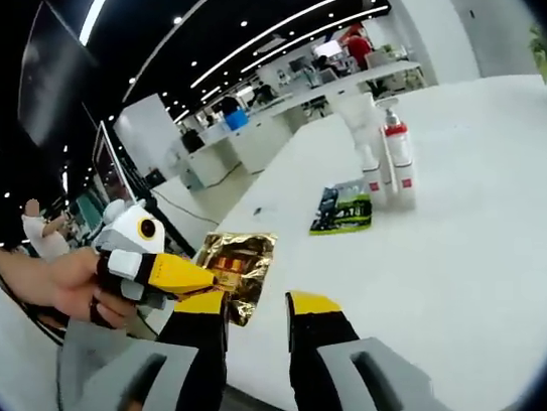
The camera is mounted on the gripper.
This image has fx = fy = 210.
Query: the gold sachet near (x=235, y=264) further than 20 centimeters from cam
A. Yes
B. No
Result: B. No
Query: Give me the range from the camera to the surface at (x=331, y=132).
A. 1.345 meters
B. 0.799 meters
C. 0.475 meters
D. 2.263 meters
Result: B. 0.799 meters
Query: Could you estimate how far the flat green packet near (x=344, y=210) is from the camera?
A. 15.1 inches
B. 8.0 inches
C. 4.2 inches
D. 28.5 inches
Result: A. 15.1 inches
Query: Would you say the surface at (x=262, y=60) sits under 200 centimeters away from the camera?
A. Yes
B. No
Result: B. No
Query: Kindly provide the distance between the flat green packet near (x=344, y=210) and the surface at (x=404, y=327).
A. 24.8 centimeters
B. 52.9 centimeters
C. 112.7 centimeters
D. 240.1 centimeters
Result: A. 24.8 centimeters
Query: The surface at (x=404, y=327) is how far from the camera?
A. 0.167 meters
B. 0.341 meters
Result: A. 0.167 meters
